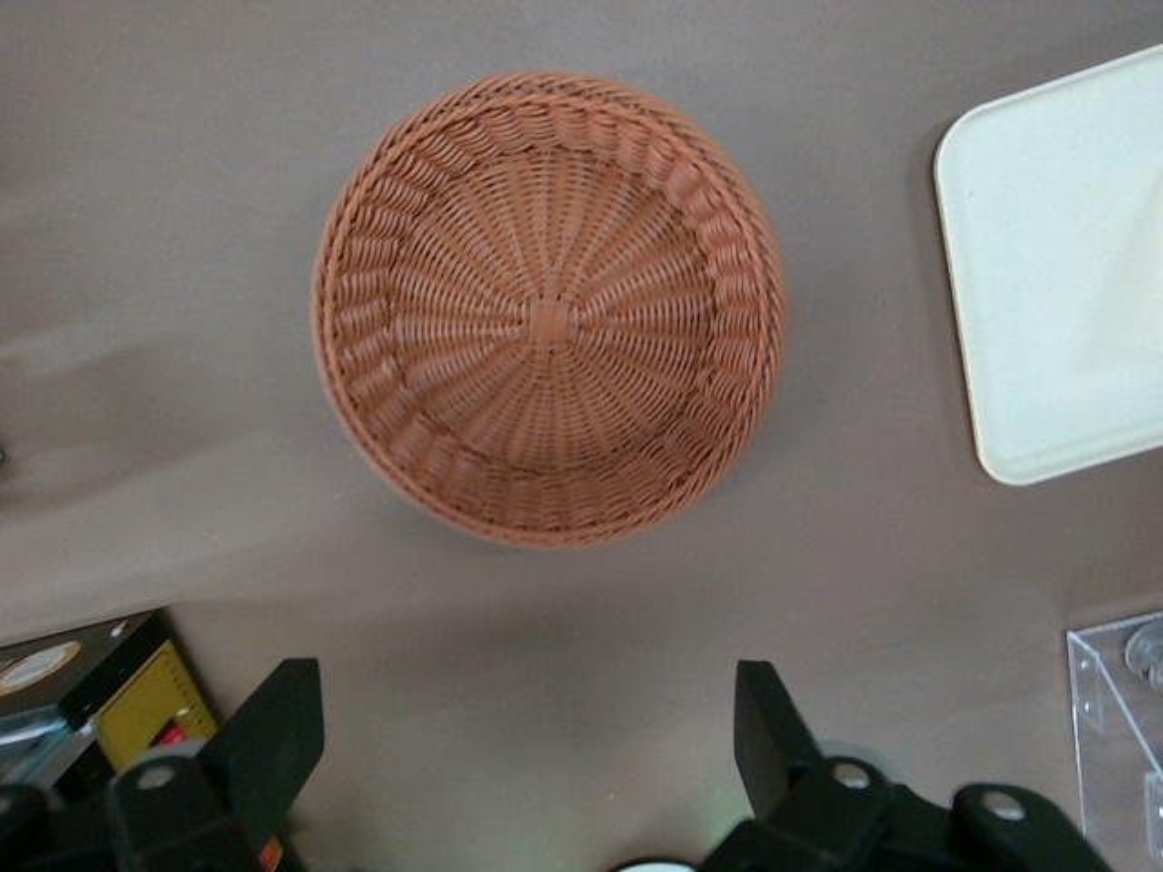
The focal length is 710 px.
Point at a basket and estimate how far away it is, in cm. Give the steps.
Pixel: (551, 280)
Edge pixels: (548, 73), (548, 545)
Span in pixels = 545 - 73 = 472 px
Real span ≈ 29.0 cm
Depth = focal length * real span / span in pixels = 710 * 29.0 / 472 = 43.6 cm
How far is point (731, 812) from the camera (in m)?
0.63
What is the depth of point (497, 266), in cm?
46.4
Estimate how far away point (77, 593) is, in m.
0.56
